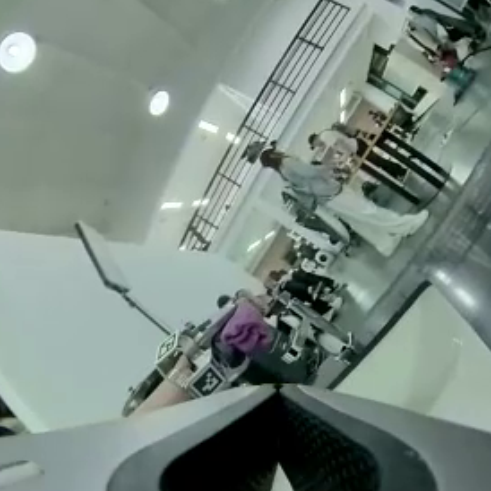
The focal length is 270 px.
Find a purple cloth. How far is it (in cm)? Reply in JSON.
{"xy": [248, 334], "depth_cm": 45.7}
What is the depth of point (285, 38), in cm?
496.7
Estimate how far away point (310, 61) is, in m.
5.035
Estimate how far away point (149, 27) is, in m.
3.482
